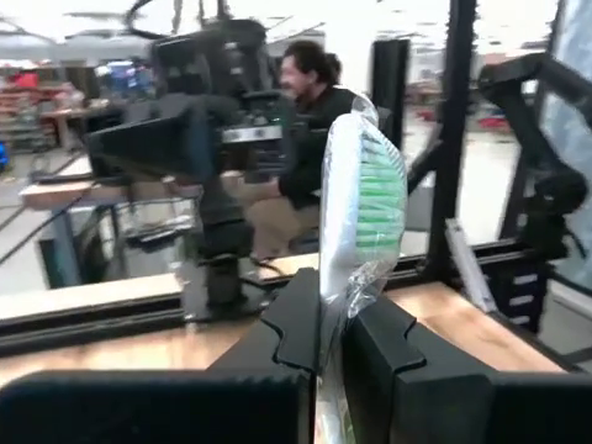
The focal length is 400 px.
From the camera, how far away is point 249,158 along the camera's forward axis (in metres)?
0.30

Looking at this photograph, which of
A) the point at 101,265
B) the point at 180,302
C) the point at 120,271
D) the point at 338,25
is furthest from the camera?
the point at 338,25

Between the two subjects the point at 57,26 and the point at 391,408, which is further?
the point at 57,26

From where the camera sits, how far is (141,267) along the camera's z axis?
2.38 metres

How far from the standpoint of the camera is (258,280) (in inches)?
24.70

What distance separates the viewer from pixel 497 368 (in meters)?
0.48

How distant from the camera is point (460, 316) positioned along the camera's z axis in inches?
23.09

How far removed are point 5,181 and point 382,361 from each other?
5.80 metres

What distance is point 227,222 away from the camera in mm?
542

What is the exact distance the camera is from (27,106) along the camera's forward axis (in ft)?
14.76

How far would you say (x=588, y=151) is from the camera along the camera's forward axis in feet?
6.97

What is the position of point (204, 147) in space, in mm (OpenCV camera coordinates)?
(-66, -53, 286)

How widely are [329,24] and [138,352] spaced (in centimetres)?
441.9

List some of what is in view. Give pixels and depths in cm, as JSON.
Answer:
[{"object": "wrapped toothbrush", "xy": [359, 196], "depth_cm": 8.4}]

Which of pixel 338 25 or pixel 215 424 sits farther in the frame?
pixel 338 25

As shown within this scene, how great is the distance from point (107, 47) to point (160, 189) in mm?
3970

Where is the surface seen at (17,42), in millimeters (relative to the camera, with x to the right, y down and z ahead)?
(-3070, -1981, 4335)

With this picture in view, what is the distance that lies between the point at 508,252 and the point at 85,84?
499.4 centimetres
